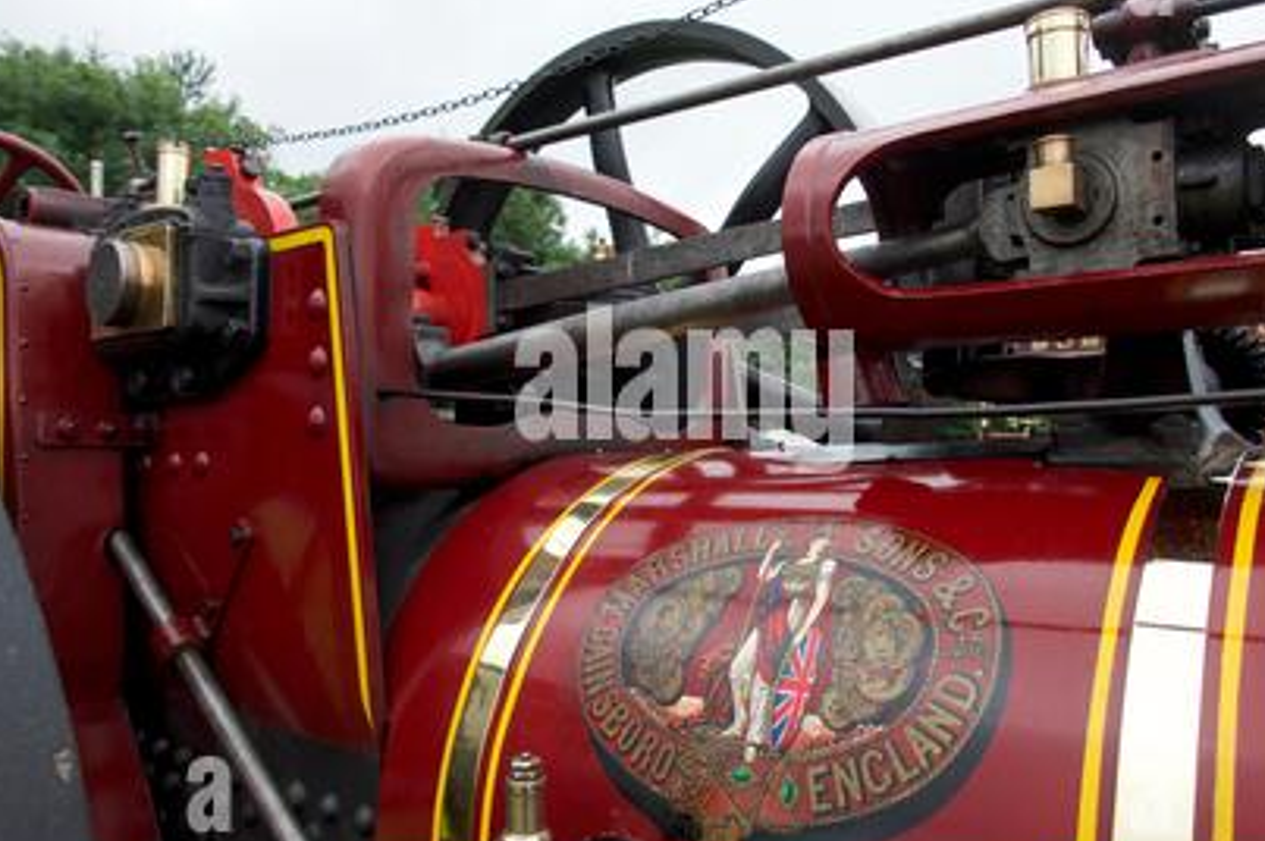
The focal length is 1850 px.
The brass fitting near (133, 280) appears at a camera distance of 1.89 meters.
In the comparison between the steel rod near (701, 302) and the spoked wheel near (597, 95), the closer to the camera is the steel rod.
The distance from the steam pipe near (211, 701) to the spoked wheel near (597, 95) is 1.32 meters.
Between pixel (67, 491) and pixel (984, 519), the more distant from the lens is pixel (67, 491).
The camera sees the steam pipe near (211, 701) at a depth of 1.85 meters.
Measured from the camera, pixel (108, 764) is 1.93 meters away.
